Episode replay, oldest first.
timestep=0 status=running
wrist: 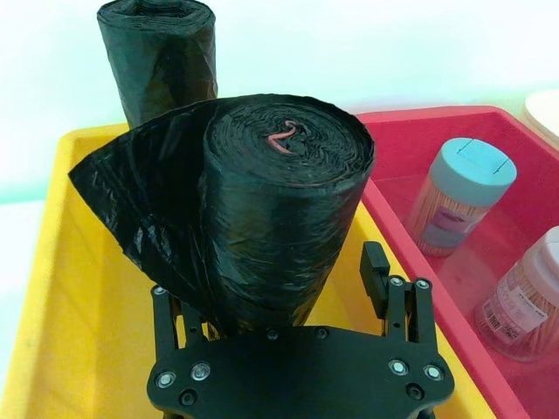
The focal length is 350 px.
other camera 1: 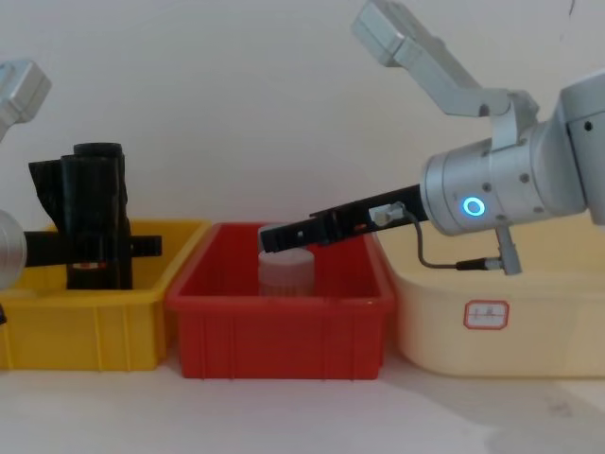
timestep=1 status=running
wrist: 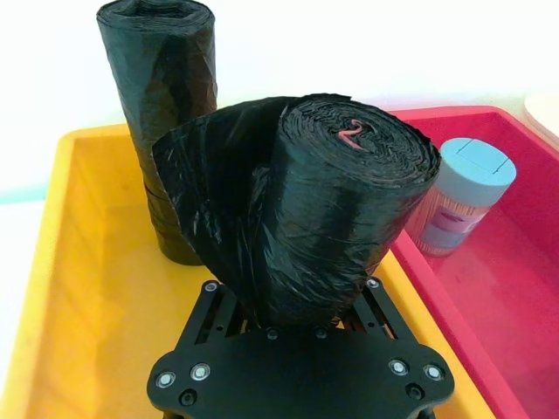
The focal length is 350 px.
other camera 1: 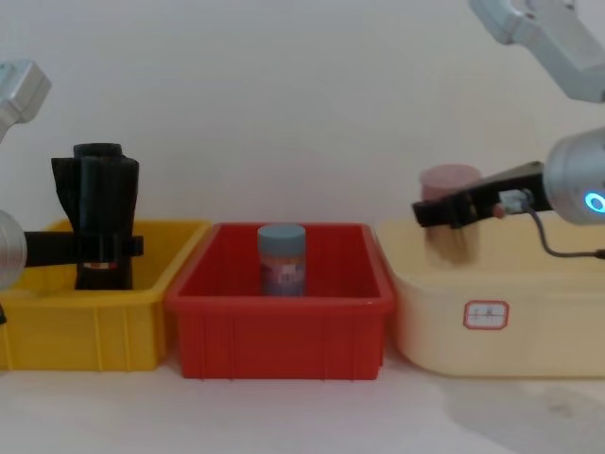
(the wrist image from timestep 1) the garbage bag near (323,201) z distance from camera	8 centimeters.
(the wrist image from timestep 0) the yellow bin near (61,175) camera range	21 centimeters.
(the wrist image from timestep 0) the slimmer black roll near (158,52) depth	14 centimeters.
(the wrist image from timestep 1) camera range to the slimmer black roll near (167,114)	16 centimeters.
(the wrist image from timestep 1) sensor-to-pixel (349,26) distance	25 centimeters.
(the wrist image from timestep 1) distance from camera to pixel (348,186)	8 centimeters.
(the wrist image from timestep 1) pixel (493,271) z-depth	27 centimeters.
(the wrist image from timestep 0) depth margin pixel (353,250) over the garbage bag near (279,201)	13 centimeters.
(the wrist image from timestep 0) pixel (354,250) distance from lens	21 centimeters.
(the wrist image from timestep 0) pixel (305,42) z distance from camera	25 centimeters.
